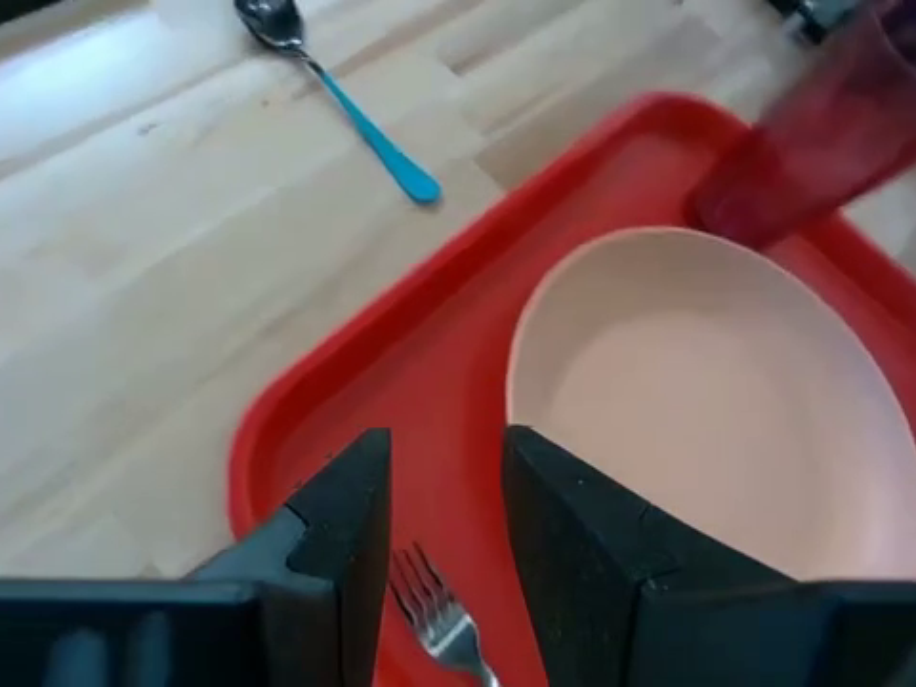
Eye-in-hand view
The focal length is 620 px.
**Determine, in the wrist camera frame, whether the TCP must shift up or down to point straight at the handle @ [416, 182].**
up

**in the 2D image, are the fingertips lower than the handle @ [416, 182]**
yes

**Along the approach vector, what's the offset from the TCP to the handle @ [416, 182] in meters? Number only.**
0.306

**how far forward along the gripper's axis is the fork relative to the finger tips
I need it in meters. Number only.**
0.135

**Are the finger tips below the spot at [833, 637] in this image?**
no

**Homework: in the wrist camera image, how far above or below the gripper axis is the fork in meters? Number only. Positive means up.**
-0.168

